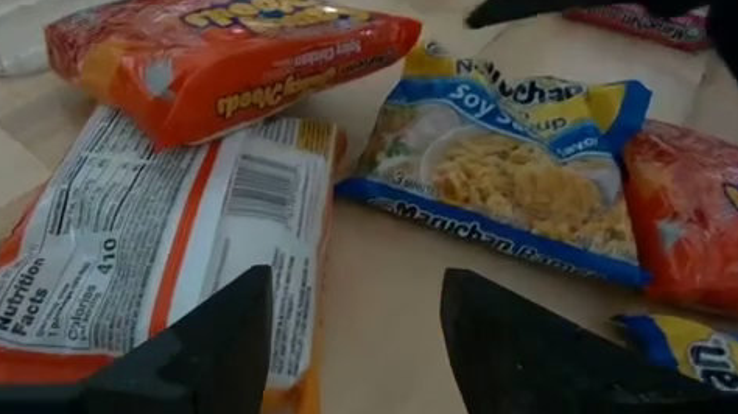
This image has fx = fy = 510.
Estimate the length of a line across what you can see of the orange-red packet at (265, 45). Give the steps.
True size ~ 14.4 cm
Edge pixels: (86, 89), (393, 15)
Size in pixels = sqrt((393 - 86)**2 + (89 - 15)**2) = 316 px
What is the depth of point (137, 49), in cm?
20.2
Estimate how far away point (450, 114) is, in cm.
24.0
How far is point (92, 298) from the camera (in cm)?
15.6
